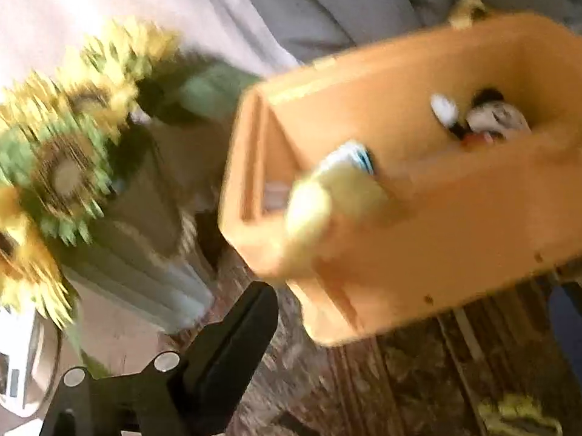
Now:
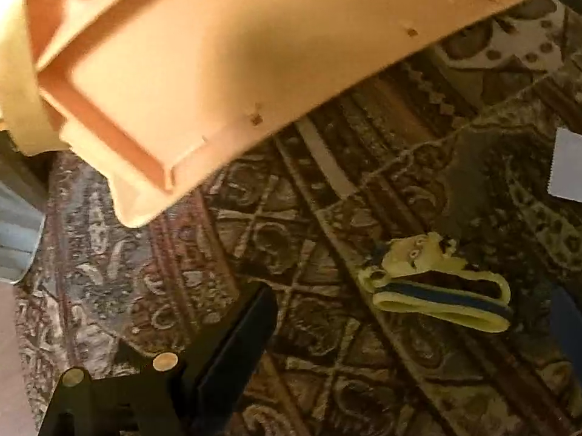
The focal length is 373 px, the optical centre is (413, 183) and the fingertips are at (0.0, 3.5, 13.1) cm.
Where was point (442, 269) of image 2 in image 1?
[530, 416]
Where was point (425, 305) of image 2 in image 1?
[515, 432]
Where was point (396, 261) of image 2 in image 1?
[507, 408]
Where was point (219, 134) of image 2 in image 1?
[401, 303]
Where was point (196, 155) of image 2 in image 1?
[382, 312]
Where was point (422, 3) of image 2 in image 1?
[550, 239]
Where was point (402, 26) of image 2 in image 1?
[533, 253]
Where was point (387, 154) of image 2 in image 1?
[509, 340]
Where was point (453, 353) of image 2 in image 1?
out of view
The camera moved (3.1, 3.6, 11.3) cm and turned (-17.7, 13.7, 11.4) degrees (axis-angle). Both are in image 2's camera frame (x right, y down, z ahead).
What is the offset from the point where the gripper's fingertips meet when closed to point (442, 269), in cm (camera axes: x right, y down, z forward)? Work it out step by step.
Match in image 1: (530, 416)
Lens distortion: too large to triangulate
Estimated depth ~ 12.4 cm
Right of the camera = (x - centre x) * depth / focal length = (442 - 413) * 12.4 / 373 = 1.0 cm
Down from the camera = (y - centre y) * depth / focal length = (269 - 183) * 12.4 / 373 = 2.9 cm
From the fingertips = (right, down, depth) - fingertips = (1.0, 2.9, 12.4) - (0.0, 3.5, 13.1) = (1.0, -0.6, -0.7) cm
Between the fingers? yes
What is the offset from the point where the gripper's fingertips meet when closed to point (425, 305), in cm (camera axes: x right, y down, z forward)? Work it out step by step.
Match in image 1: (515, 432)
Lens distortion: too large to triangulate
Estimated depth ~ 12.7 cm
Right of the camera = (x - centre x) * depth / focal length = (425 - 413) * 12.7 / 373 = 0.4 cm
Down from the camera = (y - centre y) * depth / focal length = (305 - 183) * 12.7 / 373 = 4.2 cm
From the fingertips = (right, down, depth) - fingertips = (0.4, 4.2, 12.7) - (0.0, 3.5, 13.1) = (0.4, 0.7, -0.4) cm
Between the fingers? yes
